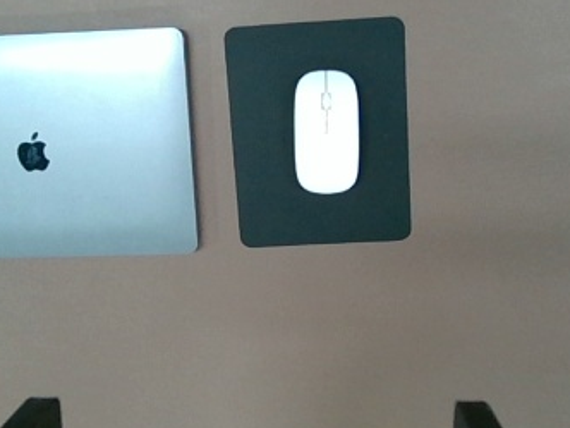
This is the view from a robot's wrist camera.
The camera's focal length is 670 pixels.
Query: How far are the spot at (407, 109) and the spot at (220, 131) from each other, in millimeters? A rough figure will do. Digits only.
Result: 175
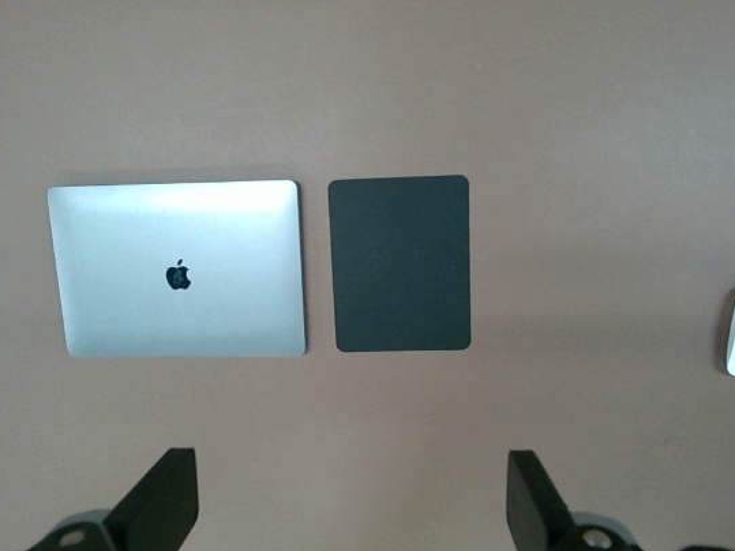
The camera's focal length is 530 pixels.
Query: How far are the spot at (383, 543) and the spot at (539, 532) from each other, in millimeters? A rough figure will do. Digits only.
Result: 643
